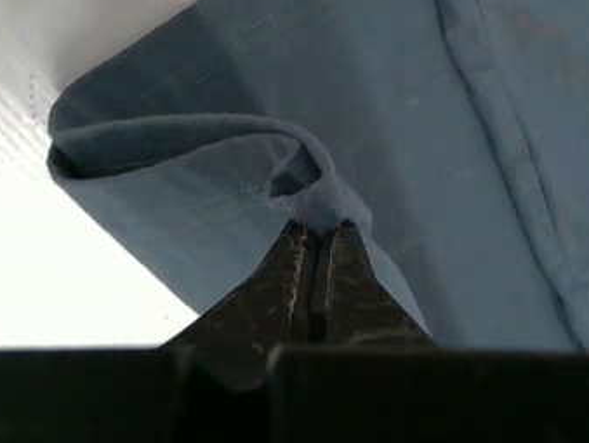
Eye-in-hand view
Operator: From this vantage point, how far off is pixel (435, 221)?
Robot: approximately 0.270 meters
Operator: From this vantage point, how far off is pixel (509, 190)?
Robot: approximately 0.272 meters
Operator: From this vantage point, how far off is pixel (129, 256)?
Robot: approximately 0.241 meters
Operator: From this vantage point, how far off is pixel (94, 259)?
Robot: approximately 0.238 meters
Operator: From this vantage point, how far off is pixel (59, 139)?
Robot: approximately 0.209 meters
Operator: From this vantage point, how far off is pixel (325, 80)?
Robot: approximately 0.230 meters
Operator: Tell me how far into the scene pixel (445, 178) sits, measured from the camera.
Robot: approximately 0.260 meters
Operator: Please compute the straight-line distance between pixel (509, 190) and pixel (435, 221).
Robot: approximately 0.034 meters
